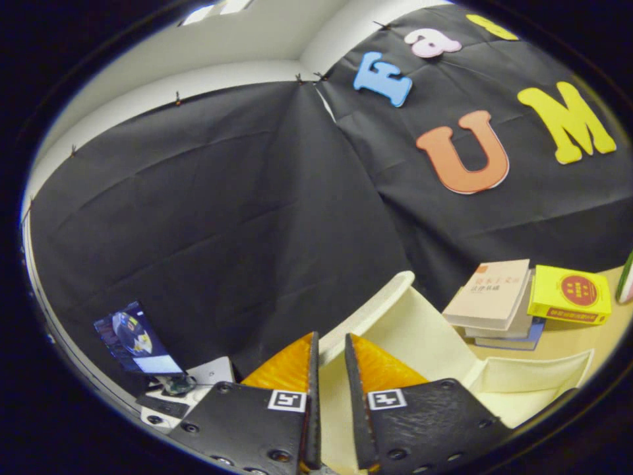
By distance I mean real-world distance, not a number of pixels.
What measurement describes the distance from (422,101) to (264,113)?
654 mm

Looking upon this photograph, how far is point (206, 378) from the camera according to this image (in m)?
0.689

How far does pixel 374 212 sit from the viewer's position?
0.874m

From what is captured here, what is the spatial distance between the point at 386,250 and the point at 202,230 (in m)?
0.741

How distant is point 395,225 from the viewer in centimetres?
89.4

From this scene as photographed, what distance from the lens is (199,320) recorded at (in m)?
0.719

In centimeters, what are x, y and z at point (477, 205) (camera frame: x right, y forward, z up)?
(57.3, 59.7, 13.8)

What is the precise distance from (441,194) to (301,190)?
0.550m

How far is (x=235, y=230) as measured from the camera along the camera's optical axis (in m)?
0.752

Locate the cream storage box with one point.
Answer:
[542,380]

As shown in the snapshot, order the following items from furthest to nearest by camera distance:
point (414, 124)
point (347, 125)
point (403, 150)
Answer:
point (347, 125) > point (403, 150) > point (414, 124)

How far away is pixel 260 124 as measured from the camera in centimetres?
74.9

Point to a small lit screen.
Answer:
[138, 340]

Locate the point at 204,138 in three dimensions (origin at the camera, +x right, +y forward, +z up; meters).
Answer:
(-0.457, 0.667, 0.449)

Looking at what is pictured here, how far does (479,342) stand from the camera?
341 millimetres

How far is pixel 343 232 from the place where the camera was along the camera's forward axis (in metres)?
0.841

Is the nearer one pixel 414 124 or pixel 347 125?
pixel 414 124

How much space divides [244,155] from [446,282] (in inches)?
41.86

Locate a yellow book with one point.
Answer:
[568, 293]

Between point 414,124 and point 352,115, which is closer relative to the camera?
point 414,124
